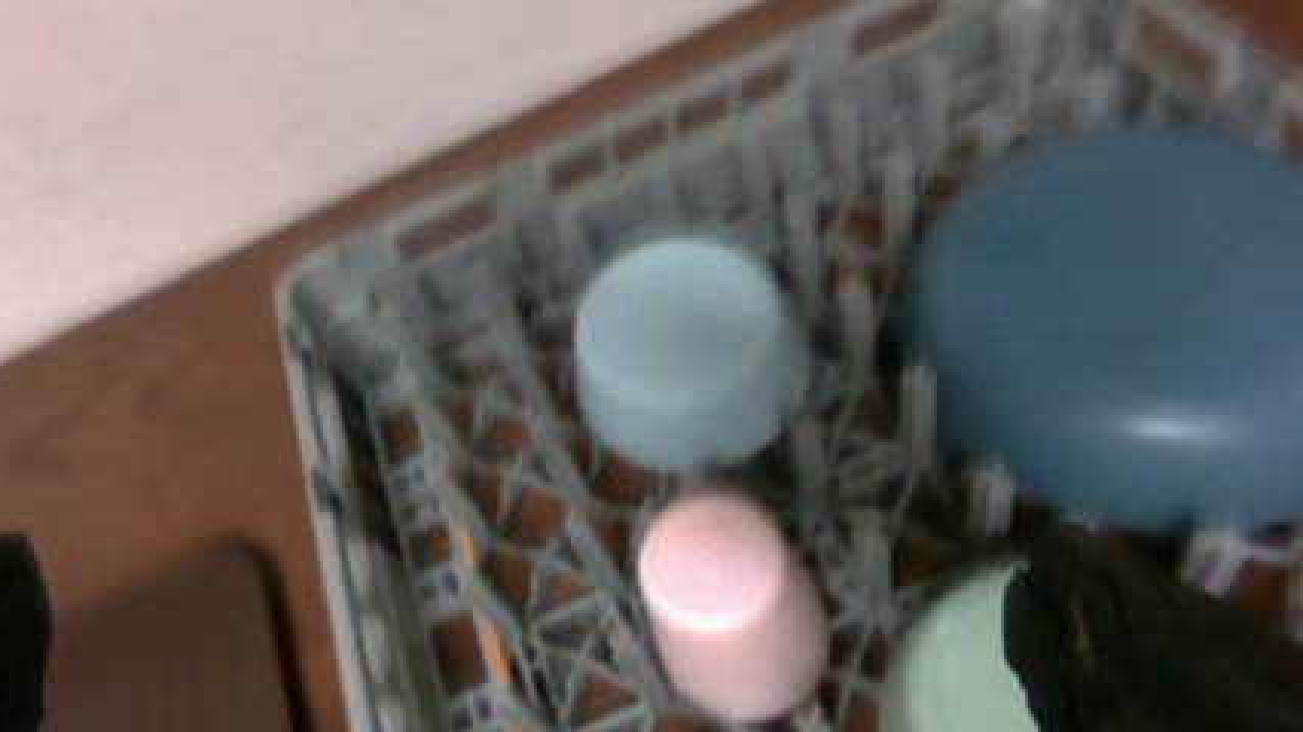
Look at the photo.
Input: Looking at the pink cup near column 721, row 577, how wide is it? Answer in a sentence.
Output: The pink cup near column 721, row 577 measures 6.4 centimeters across.
